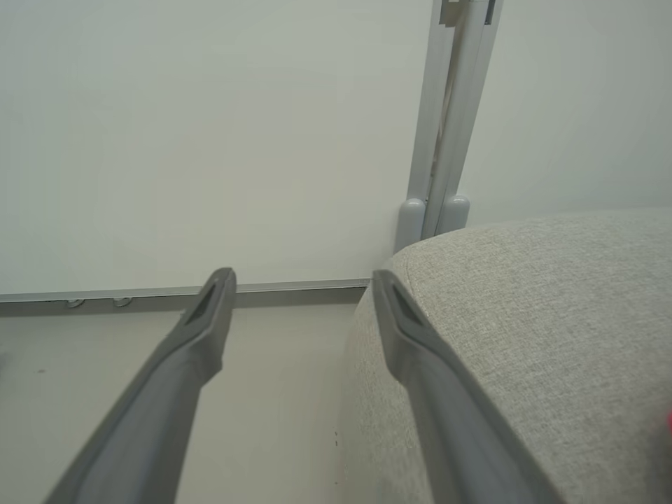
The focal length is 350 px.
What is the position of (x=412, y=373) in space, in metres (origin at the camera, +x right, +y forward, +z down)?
(0.018, 0.080, 0.028)

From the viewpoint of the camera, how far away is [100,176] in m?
0.499

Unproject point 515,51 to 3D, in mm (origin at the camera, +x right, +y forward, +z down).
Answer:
(231, 481, -260)

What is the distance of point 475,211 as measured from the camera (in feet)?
2.005

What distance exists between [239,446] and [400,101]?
1.803 ft

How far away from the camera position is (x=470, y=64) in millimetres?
486

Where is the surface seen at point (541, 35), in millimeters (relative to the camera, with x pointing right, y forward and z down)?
(260, 473, -275)

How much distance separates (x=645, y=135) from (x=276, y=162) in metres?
0.561

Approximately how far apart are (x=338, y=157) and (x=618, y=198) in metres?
0.484

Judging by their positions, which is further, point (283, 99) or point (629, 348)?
point (283, 99)

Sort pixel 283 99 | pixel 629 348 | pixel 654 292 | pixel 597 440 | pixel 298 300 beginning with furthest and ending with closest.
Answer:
pixel 298 300
pixel 283 99
pixel 654 292
pixel 629 348
pixel 597 440

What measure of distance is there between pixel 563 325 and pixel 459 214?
1.402 feet

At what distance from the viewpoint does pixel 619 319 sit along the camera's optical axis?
187mm

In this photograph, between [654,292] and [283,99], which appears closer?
[654,292]

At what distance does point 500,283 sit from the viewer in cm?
22.7

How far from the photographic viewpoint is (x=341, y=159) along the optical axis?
1.755ft

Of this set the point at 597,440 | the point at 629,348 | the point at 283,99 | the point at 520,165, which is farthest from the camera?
the point at 520,165

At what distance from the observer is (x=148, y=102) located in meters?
0.455

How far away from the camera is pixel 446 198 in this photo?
1.924 feet

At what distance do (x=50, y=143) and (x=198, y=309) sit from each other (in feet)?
1.862

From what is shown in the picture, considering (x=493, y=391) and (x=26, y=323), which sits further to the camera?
(x=26, y=323)

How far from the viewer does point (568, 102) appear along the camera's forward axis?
525 millimetres

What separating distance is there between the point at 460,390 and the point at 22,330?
91.8 cm
